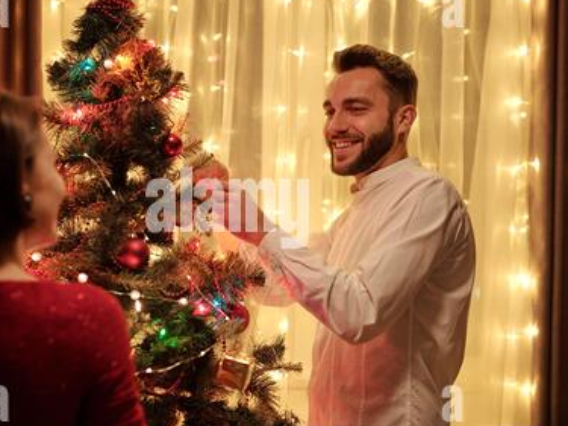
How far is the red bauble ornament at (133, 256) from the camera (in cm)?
158.5
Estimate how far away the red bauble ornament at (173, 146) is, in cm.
164.1
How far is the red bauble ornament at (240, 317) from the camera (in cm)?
171.0
